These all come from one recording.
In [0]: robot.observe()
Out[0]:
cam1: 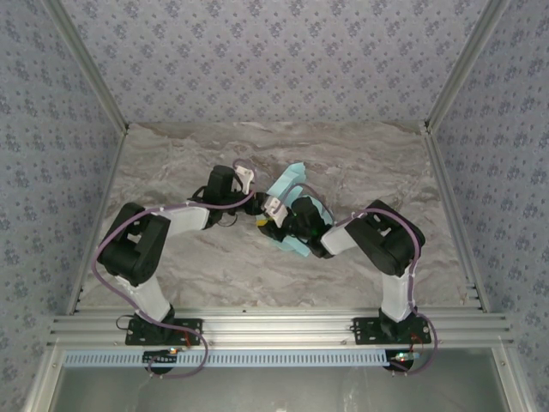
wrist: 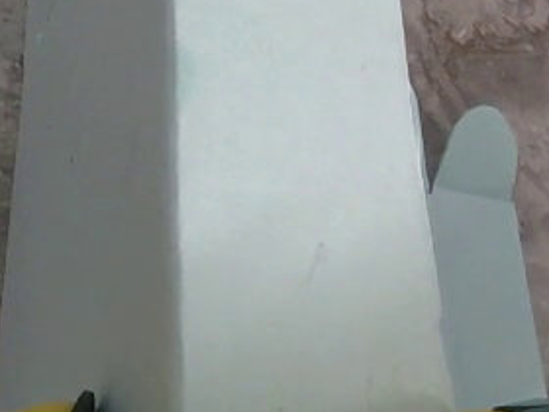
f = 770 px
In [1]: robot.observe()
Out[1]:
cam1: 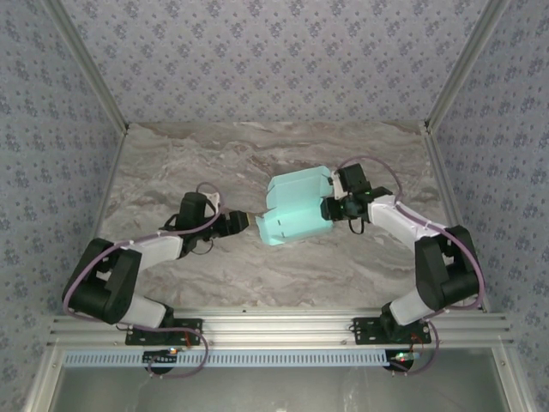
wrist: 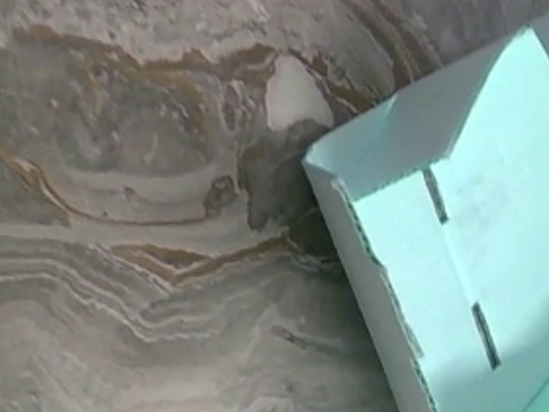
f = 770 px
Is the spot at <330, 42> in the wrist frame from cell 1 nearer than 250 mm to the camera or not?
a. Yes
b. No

a.

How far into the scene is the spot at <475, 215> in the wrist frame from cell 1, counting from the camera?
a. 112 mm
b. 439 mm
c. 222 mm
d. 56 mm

c.

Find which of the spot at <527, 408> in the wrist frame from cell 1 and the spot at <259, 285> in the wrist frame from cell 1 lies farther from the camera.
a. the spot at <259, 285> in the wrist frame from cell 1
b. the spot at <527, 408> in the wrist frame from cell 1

b.

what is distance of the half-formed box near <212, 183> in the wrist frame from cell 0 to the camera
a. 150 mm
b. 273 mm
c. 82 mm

c.

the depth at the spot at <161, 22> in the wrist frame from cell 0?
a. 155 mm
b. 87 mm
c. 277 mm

b.

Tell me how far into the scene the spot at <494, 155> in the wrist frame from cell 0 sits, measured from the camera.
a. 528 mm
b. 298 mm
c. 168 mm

b.

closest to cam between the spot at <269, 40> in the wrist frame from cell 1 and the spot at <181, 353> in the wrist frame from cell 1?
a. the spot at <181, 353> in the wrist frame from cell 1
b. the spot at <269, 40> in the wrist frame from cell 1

a.

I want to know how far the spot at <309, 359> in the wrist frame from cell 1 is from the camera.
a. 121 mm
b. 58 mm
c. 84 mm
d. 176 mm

d.

